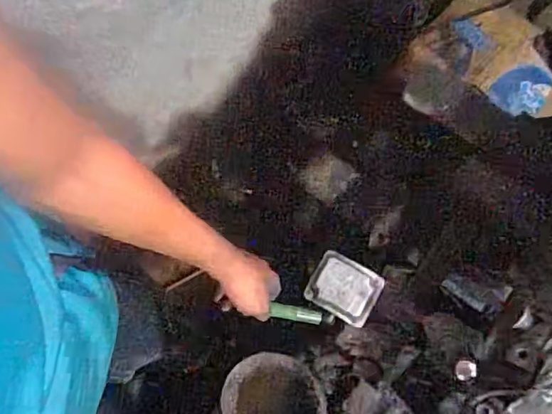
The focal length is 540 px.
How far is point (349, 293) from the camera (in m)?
0.701
